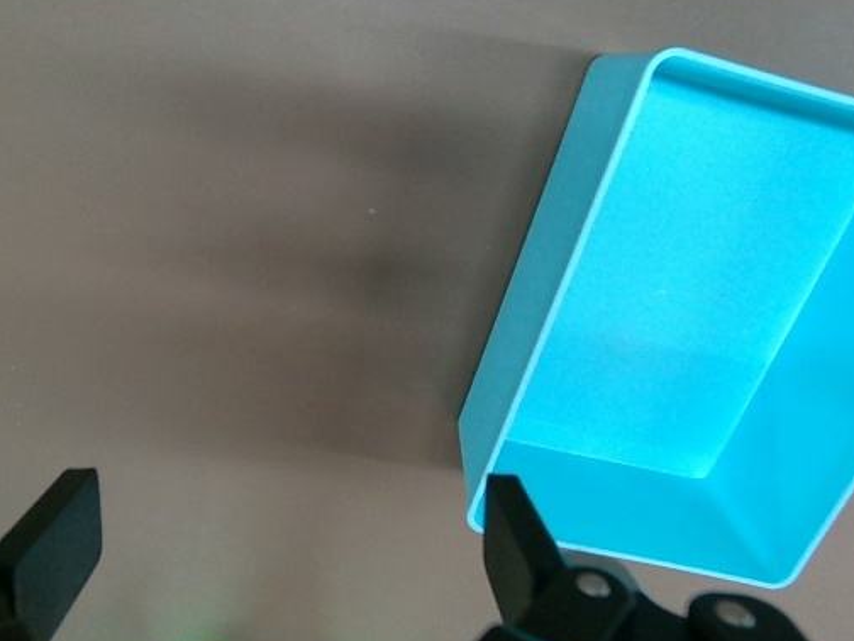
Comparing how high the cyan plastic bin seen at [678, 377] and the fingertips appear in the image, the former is higher.
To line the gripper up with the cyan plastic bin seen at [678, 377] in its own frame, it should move 28 cm to the right and 8 cm down.
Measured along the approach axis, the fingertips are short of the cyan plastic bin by 33 cm.
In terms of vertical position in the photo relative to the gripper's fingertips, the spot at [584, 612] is further down.
